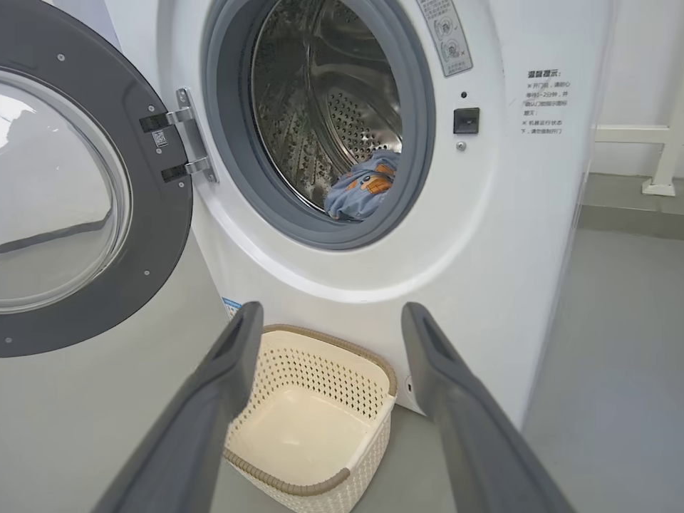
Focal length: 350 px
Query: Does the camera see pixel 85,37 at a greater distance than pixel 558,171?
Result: Yes.
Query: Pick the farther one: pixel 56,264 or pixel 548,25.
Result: Pixel 56,264 is the farther one.
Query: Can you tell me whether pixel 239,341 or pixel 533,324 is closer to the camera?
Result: Pixel 239,341 is closer.
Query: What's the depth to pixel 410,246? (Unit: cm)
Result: Close to 41.5 centimeters.
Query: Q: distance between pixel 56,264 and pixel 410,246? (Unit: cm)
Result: Around 45.4 centimeters, point to point.
